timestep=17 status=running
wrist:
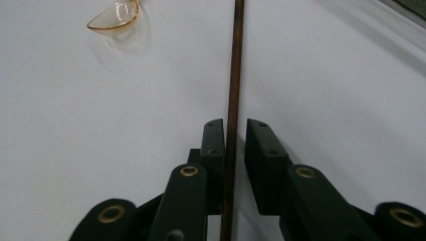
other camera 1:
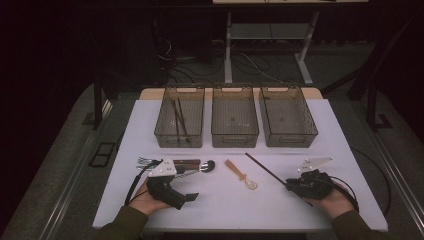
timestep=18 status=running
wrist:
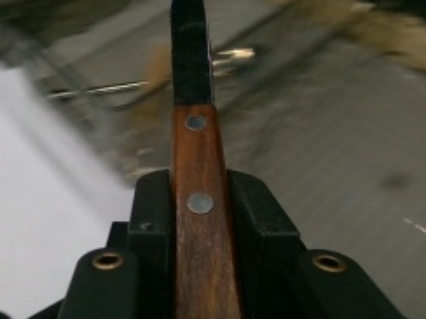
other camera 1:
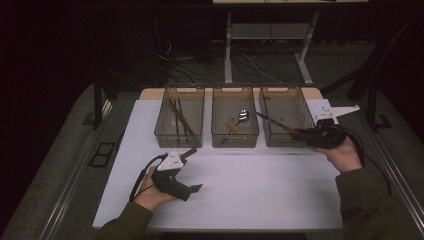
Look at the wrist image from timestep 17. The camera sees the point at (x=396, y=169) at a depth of 10 cm.
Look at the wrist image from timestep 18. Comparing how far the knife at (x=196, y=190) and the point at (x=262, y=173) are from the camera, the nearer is the knife at (x=196, y=190).
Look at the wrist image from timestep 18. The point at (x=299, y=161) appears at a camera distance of 27 cm.
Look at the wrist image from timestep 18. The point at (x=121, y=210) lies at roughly 24 cm from the camera.
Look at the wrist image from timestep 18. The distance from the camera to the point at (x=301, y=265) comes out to 7 cm.
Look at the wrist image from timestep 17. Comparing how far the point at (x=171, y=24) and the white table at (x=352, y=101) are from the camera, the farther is the point at (x=171, y=24).
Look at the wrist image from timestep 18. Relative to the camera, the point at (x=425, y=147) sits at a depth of 28 cm.
